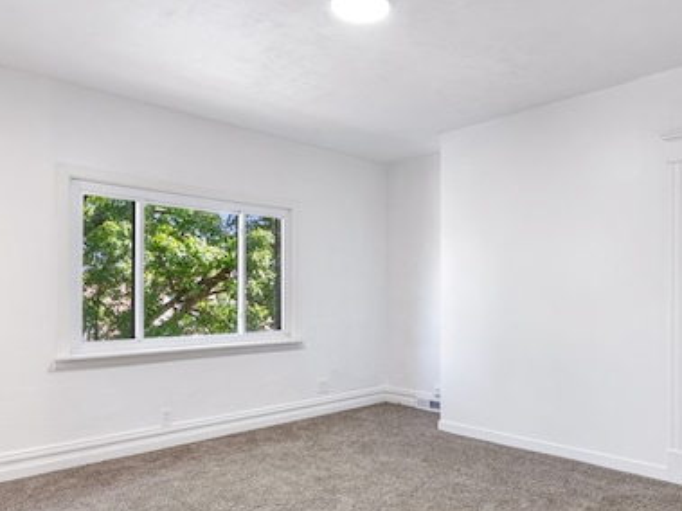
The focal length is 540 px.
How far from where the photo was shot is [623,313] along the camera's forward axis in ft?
11.1

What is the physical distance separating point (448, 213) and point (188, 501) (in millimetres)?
2935

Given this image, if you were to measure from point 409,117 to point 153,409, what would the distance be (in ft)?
9.90

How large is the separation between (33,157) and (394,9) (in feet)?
8.48

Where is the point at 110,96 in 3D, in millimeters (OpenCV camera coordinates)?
(-1621, -1125, 4201)

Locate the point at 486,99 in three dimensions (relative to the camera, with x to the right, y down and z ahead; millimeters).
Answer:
(1075, -1124, 3920)

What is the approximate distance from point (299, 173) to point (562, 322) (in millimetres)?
2800

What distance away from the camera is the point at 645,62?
3183 mm

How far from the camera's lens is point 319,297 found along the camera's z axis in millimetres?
5332

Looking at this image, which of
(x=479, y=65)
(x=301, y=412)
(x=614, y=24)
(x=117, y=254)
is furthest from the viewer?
(x=301, y=412)

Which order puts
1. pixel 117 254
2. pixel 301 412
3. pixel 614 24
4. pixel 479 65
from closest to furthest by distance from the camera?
1. pixel 614 24
2. pixel 479 65
3. pixel 117 254
4. pixel 301 412

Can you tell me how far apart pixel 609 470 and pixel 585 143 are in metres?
2.26

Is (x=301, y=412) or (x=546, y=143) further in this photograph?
(x=301, y=412)

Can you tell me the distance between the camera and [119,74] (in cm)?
380

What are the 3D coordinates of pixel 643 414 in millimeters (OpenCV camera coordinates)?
(1972, 1036, 3245)

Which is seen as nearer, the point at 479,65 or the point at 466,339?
the point at 479,65

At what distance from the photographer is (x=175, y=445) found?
428 cm

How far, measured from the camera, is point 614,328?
3.43 m

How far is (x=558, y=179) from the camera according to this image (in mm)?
3836

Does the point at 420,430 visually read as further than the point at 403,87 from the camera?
Yes

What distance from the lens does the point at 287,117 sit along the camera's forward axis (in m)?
4.54

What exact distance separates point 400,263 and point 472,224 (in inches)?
59.0

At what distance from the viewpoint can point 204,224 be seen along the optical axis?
4734 mm
